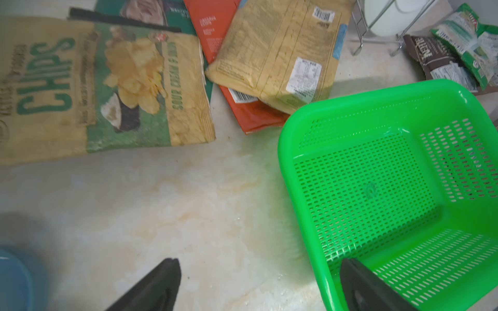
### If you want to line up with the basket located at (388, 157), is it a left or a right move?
Right.

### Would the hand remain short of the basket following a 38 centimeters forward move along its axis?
No.

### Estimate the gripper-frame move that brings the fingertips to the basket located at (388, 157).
26.1 centimeters to the right, 5.4 centimeters down and 24.5 centimeters forward.

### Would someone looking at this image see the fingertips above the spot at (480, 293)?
Yes.

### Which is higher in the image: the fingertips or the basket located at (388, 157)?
The basket located at (388, 157).

